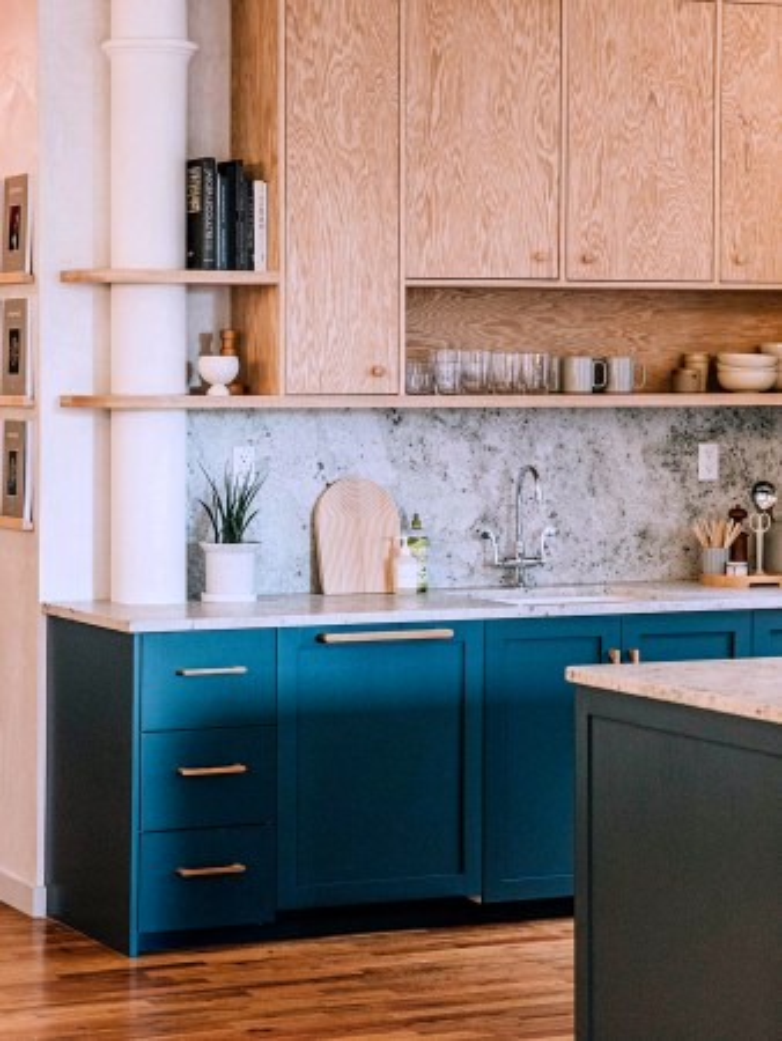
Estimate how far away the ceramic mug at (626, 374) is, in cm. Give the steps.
Opposite edges: (606, 374), (646, 374)
Physical size ≈ 11.3 cm
Size in pixels = 646 − 606 = 40 px
Focal length ≈ 2220 px
Depth = focal length × physical size ÷ size in pixels = 2220 × 11.3 ÷ 40 = 627.1 cm
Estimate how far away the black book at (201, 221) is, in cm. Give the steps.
Opposite edges: (202, 157), (201, 270)
Physical size ≈ 29.0 cm
Size in pixels = √((202 − 201)² + (270 − 157)²) = 113 px
Depth = focal length × physical size ÷ size in pixels = 2220 × 29.0 ÷ 113 = 569.7 cm
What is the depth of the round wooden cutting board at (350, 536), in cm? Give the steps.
Opposite edges: (356, 477), (356, 595)
Physical size ≈ 32.7 cm
Size in pixels = 595 − 477 = 118 px
Depth = focal length × physical size ÷ size in pixels = 2220 × 32.7 ÷ 118 = 615.2 cm
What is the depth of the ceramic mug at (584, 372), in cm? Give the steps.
Opposite edges: (561, 374), (607, 374)
Physical size ≈ 12.9 cm
Size in pixels = 607 − 561 = 46 px
Depth = focal length × physical size ÷ size in pixels = 2220 × 12.9 ÷ 46 = 622.6 cm
